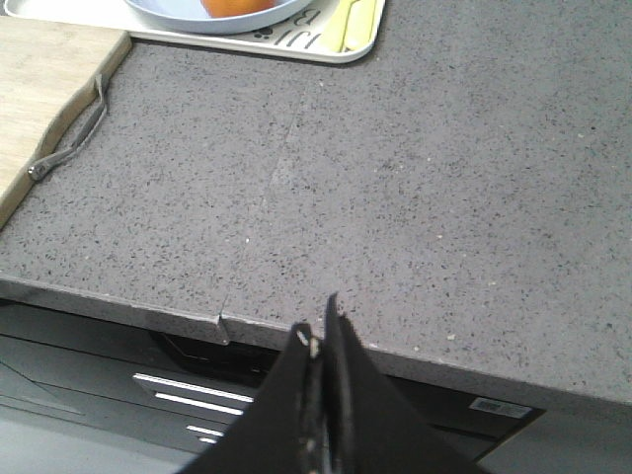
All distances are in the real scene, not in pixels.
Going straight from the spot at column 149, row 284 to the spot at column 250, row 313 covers 2.8 in.
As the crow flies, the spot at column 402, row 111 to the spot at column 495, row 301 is 7.1 in.
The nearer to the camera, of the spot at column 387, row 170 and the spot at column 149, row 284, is the spot at column 149, row 284.
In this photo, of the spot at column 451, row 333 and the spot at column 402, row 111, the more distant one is the spot at column 402, row 111.
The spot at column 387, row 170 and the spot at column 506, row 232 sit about 3.7 in from each other.
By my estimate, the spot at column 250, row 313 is 11.9 in from the camera.
